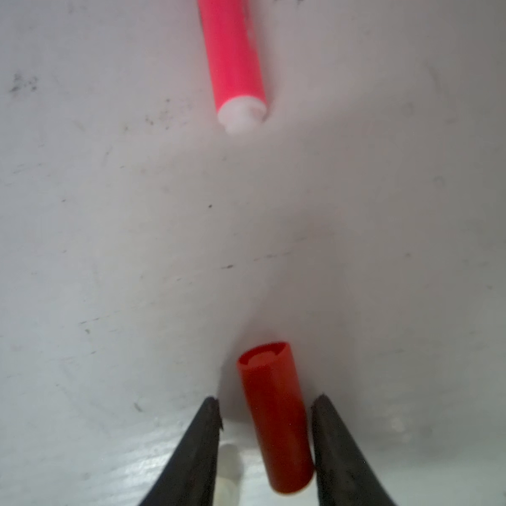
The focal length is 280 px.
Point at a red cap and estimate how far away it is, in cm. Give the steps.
Position in the image: (268, 373)
Edge pixels: (254, 424), (305, 411)
Span in the image = √((305 - 254)² + (424 - 411)²) = 53 px
Real span ≈ 1.7 cm
Depth = focal length × real span / span in the image = 280 × 1.7 / 53 = 9.0 cm
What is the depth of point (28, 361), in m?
0.10
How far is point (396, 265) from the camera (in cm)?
9.2
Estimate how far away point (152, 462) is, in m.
0.10
